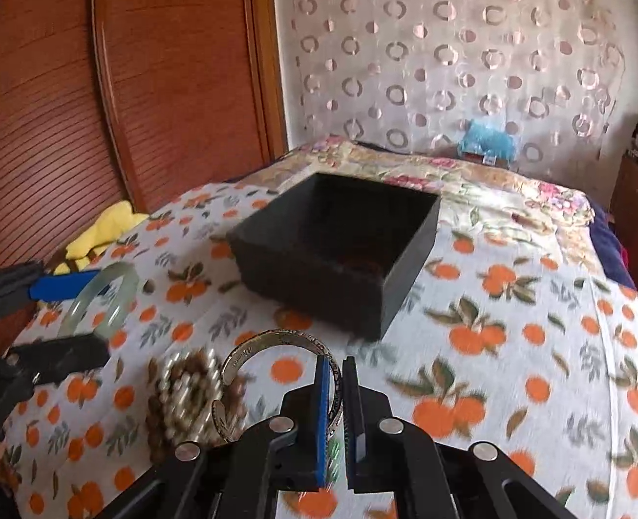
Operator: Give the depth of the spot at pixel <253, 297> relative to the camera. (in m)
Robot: About 0.248m.
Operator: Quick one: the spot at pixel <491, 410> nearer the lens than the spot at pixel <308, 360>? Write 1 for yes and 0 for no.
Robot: 1
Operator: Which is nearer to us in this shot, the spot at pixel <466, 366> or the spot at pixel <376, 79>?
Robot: The spot at pixel <466, 366>.
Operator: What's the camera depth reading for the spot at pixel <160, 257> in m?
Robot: About 0.320m.
